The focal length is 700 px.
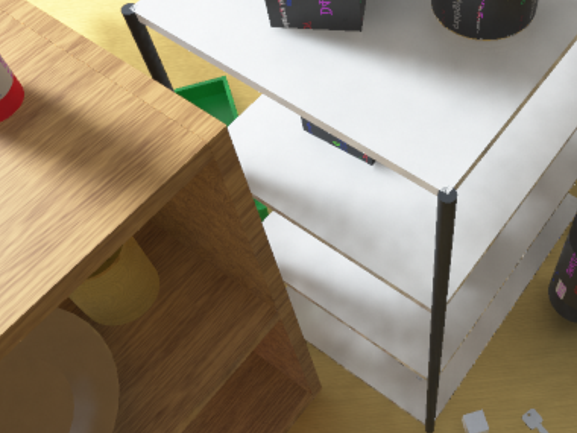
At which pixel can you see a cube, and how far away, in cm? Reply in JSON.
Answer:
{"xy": [476, 424], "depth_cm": 83.0}

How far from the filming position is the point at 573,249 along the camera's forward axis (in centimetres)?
78.5

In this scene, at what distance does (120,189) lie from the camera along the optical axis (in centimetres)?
44.2

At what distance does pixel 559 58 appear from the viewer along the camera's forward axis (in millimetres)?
450

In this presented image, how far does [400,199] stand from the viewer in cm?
61.5

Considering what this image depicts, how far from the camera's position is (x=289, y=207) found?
629 millimetres
